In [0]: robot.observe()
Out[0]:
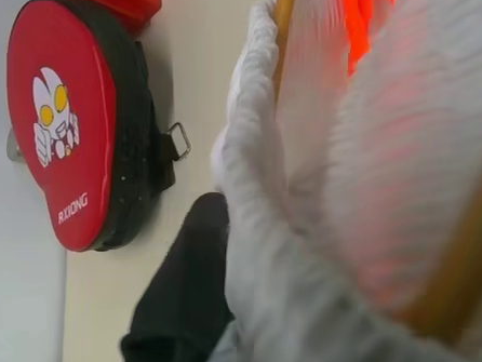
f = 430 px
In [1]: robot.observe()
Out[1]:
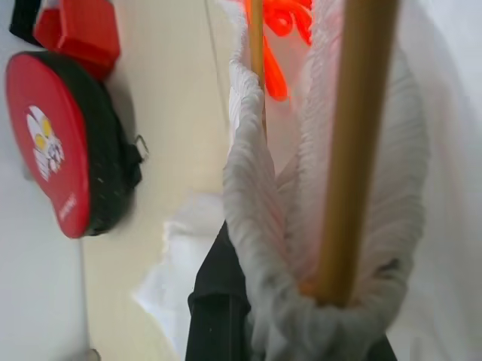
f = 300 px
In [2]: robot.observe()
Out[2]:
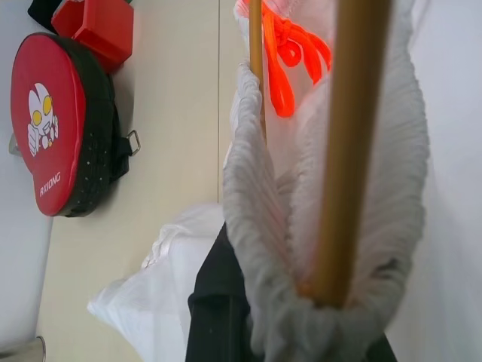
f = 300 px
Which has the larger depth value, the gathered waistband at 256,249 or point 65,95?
point 65,95
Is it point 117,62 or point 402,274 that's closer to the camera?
point 402,274
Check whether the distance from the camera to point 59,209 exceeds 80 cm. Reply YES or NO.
NO
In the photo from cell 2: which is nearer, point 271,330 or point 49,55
point 271,330
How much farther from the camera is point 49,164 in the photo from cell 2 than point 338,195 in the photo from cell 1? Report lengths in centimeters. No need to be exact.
27 cm
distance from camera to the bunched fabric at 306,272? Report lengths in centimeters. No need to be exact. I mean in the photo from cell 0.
7 cm
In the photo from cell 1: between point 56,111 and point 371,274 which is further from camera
point 56,111
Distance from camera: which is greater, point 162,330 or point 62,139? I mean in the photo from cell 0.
point 62,139
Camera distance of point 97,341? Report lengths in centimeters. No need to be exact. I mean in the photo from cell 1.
48 cm
